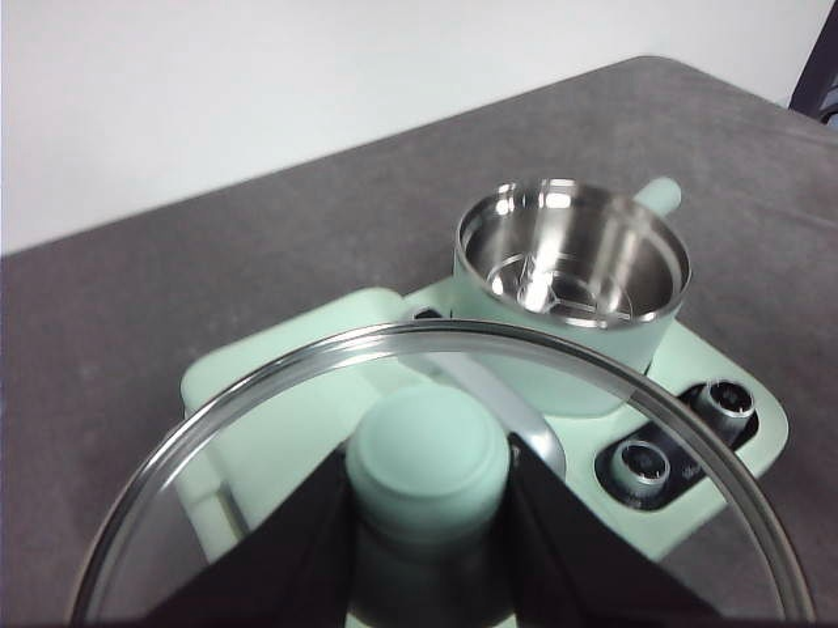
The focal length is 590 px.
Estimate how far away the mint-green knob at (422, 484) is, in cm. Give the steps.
Real size: about 3.0 cm
Endpoints: (410, 545), (442, 386)
Size in the image = sqrt((442 - 410)^2 + (545 - 386)^2) = 162 px
Depth = focal length * real size / size in the image = 590 * 3.0 / 162 = 10.9 cm
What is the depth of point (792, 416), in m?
0.484
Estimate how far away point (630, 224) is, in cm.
44.3
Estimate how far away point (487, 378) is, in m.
0.344
